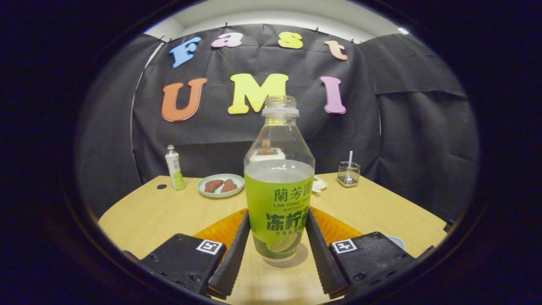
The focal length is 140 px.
How far away from the viewer does the green label @ (279, 186) sit? Tell me briefly.
=> That's 3.9 in.
How far away from the viewer does the small white-and-green bottle @ (174, 173) sit? Tell me briefly.
=> That's 17.1 in.
How far away from the viewer does the spot at (292, 151) sit? Tell me briefly.
=> That's 4.2 in.
How far away from the viewer does the spot at (266, 181) sit? Tell me briefly.
=> That's 4.0 in.
How far away from the viewer does the spot at (355, 65) sit? Tell me briefly.
=> That's 25.4 in.
How far away from the viewer does the spot at (336, 198) sit? Tell me briefly.
=> That's 16.4 in.
Checking: how far is the spot at (170, 207) from my camera right now? Tell me briefly.
=> The spot at (170, 207) sits about 12.6 in away.
